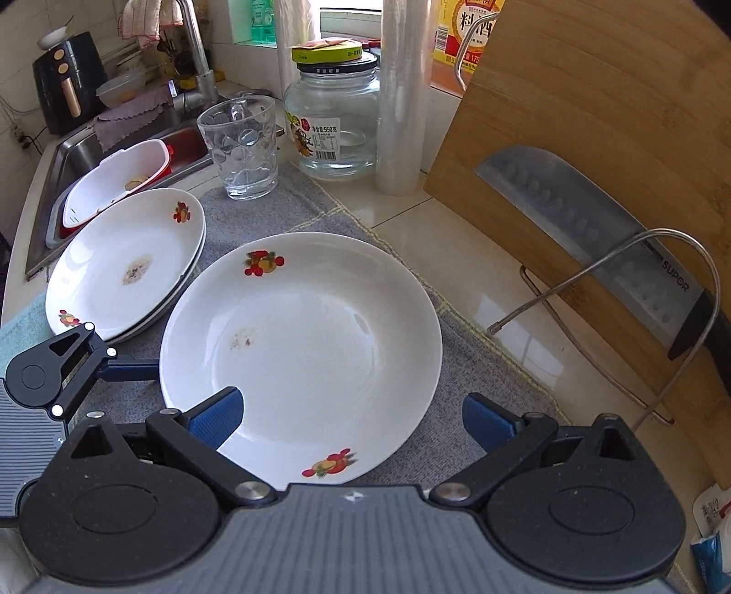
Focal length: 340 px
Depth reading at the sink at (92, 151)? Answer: 647 millimetres
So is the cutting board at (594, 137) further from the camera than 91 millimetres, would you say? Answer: Yes
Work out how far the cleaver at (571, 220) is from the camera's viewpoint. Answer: 174 millimetres
